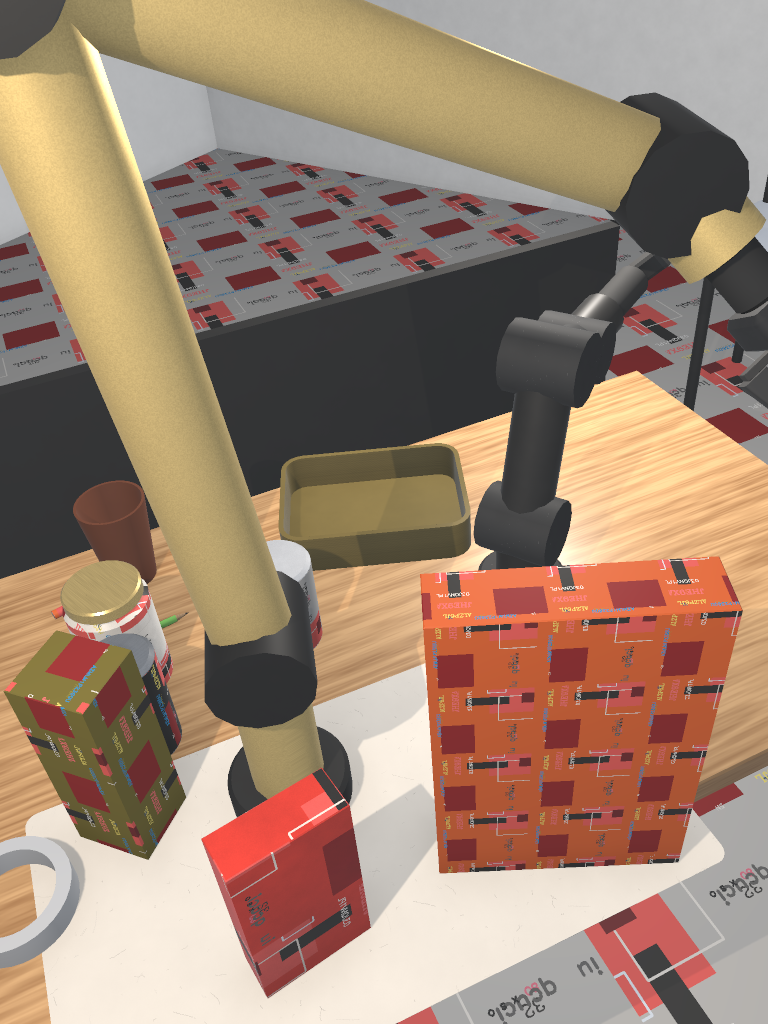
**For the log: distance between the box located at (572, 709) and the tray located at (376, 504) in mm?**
Roughly 551 millimetres

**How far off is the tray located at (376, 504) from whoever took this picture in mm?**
Roughly 1128 millimetres

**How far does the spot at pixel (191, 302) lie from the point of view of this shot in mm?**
Roughly 3115 millimetres

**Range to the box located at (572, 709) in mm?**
Roughly 614 millimetres

